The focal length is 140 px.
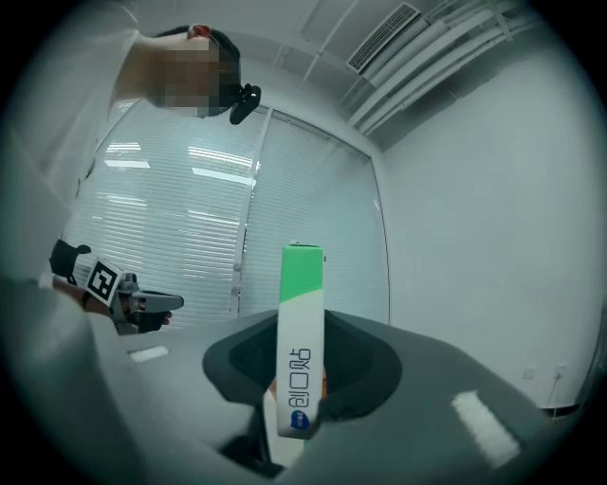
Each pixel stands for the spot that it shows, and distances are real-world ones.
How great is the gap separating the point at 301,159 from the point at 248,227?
2.026ft

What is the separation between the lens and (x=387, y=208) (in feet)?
3.85

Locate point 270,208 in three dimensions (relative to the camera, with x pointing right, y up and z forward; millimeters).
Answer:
(-182, 170, 752)

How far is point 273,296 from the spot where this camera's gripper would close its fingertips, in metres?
0.60

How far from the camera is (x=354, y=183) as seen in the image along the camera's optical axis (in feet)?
3.57

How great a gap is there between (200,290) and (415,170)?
1755 millimetres

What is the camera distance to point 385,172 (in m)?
1.33

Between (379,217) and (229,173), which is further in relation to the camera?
(379,217)

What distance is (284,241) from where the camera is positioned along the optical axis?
738 millimetres

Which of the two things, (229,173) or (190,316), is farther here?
(229,173)

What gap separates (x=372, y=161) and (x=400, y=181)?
14.17 inches

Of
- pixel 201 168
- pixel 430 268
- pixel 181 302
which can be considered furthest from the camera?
pixel 430 268

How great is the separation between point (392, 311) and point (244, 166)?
1.40 metres

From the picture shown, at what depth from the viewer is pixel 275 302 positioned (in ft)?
2.12

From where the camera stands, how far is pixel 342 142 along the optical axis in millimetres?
1181

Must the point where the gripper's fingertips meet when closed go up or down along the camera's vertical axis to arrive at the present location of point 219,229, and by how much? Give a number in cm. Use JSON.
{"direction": "up", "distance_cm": 10.3}

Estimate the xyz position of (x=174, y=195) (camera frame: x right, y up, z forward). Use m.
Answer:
(-0.633, 0.219, 0.542)

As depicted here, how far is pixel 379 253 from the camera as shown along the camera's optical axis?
1007 mm

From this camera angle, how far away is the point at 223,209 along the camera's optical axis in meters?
0.64

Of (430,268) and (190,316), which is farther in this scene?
(430,268)

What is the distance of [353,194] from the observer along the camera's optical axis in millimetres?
1046

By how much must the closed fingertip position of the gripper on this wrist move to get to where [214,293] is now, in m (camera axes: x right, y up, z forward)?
(-0.382, -0.177, 0.436)

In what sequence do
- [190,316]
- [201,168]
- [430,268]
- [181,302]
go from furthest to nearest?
[430,268]
[201,168]
[190,316]
[181,302]

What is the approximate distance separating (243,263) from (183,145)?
0.79m

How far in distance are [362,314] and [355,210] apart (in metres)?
0.72

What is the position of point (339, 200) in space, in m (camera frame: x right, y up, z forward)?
(0.242, 0.281, 0.968)

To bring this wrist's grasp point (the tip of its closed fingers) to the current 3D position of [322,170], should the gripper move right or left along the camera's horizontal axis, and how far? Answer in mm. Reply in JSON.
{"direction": "right", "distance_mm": 142}
